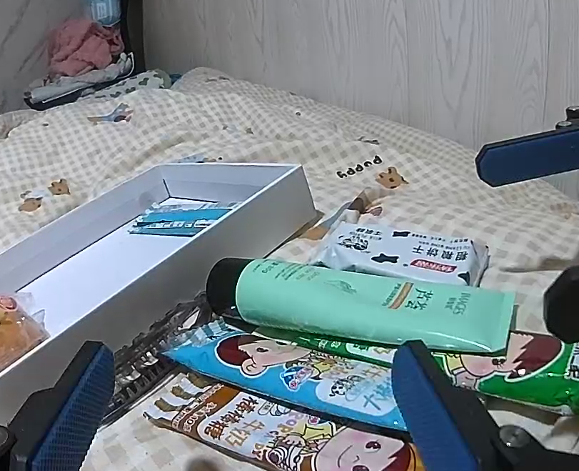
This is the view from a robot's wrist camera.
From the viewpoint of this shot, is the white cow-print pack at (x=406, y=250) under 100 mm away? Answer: No.
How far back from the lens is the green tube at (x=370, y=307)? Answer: 172 mm.
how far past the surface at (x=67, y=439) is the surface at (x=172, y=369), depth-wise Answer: 111 mm.
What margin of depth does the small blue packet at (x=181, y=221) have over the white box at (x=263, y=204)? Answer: 70 mm.
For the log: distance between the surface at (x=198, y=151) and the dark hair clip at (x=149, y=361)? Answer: 363 mm.
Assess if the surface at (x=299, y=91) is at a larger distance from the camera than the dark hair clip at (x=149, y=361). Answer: Yes.
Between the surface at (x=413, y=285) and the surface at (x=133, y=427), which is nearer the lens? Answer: The surface at (x=133, y=427).
